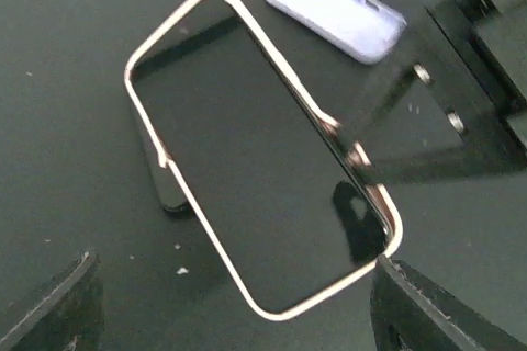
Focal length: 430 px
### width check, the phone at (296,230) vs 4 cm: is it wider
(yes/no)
yes

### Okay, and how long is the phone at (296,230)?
The true length of the phone at (296,230), not its pixel size, is 13.7 cm.

